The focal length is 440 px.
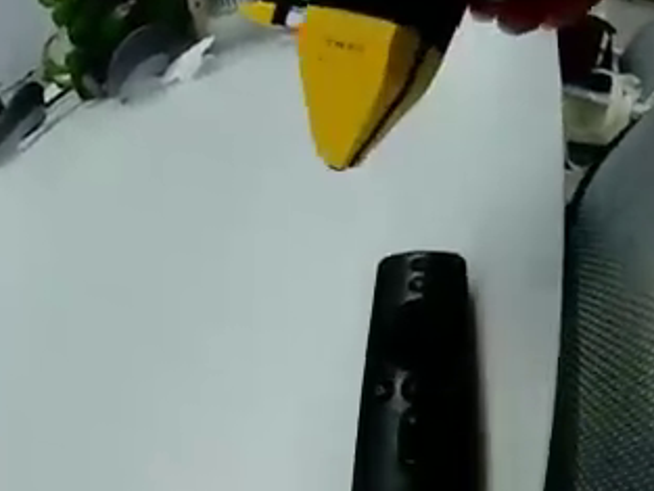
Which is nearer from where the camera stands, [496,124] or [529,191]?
[529,191]

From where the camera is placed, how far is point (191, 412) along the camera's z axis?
0.159 meters

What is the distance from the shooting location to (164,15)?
0.511m

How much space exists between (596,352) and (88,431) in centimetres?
21.1

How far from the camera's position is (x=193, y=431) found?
6.02 inches

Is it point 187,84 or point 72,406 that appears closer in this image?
point 72,406

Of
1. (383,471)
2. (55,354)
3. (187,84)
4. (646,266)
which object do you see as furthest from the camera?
(187,84)

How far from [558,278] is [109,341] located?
214 millimetres

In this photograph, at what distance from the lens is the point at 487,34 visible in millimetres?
491

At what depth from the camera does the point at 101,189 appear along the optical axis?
1.084ft

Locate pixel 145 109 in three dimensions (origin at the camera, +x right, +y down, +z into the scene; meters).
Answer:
(-0.210, -0.164, 0.461)

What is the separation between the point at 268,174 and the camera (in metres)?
0.280

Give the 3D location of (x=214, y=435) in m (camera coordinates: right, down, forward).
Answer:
(-0.044, 0.067, 0.150)

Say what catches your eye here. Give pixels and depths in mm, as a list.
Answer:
- white table (99,387): 178 mm

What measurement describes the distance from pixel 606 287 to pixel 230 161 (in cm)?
24.7

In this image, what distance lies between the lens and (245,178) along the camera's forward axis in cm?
28.2

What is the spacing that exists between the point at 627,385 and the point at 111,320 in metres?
0.232

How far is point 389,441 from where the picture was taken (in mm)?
106
